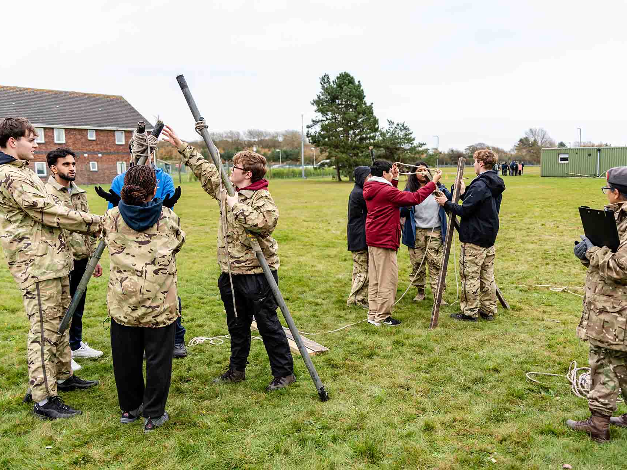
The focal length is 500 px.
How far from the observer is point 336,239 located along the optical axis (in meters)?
14.4

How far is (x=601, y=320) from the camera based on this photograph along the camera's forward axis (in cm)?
384

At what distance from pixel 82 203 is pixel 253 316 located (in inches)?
89.4

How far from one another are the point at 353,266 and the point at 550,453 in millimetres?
4871

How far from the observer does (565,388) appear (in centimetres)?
490

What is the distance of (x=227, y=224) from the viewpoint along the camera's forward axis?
486 centimetres

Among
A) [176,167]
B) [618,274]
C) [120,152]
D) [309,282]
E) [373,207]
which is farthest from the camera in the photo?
[176,167]

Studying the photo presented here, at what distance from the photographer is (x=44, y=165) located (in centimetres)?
4432

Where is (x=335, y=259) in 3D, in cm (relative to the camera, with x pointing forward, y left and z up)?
(1183, -54, -59)

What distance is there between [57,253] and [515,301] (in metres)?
6.68

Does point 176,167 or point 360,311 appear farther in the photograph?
point 176,167

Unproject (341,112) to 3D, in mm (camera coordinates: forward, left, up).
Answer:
(44602, -2547, 11006)

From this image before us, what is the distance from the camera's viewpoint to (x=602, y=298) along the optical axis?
3862mm

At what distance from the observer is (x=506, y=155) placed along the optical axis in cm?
6653

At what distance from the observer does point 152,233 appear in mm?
4082

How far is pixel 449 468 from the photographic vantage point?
3687 millimetres

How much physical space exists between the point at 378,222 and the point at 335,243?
22.6 feet

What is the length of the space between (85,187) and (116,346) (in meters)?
41.4

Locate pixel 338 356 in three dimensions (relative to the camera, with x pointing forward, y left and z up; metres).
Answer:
(5.93, -0.30, -1.44)

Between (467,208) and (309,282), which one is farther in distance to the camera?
(309,282)

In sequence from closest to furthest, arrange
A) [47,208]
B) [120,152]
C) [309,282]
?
1. [47,208]
2. [309,282]
3. [120,152]

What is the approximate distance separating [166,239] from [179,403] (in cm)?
166

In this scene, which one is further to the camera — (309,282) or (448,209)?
(309,282)
